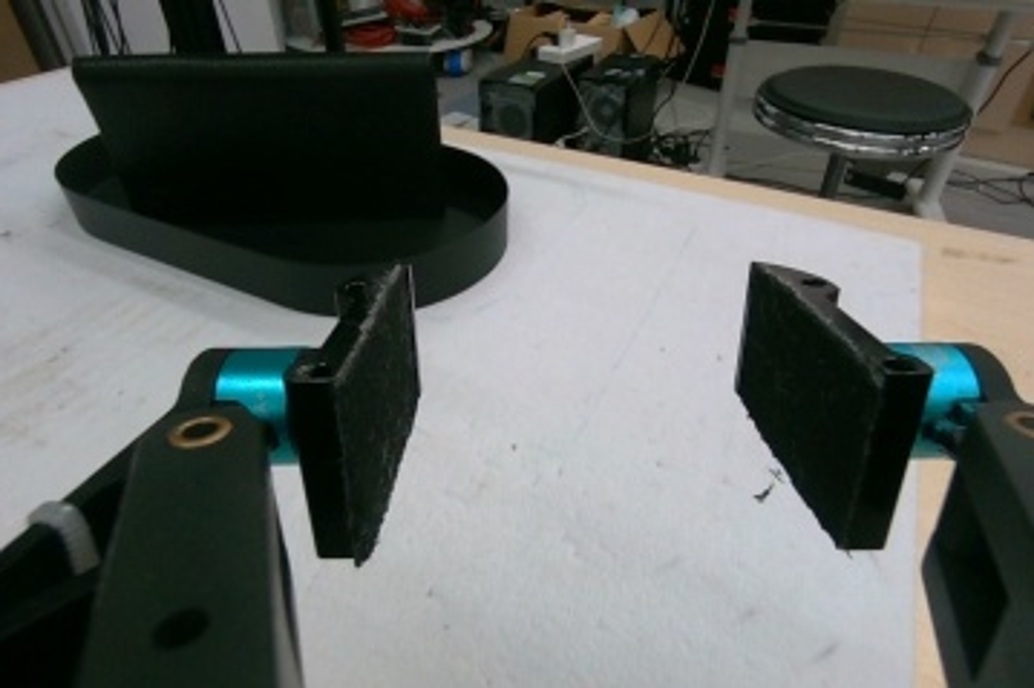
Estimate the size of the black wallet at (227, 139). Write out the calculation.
Real size ≈ 18.6 cm
Edge pixels: (102, 139), (439, 139)
Apparent size = 439 − 102 = 337 px
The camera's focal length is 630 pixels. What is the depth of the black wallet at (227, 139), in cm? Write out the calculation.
Depth = focal length × real size ÷ apparent size = 630 × 18.6 ÷ 337 = 34.8 cm
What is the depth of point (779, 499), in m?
0.222
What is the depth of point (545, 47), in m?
1.762
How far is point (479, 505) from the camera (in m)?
0.220
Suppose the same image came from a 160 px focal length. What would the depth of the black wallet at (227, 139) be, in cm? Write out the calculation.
Depth = focal length × real size ÷ apparent size = 160 × 18.6 ÷ 337 = 8.8 cm
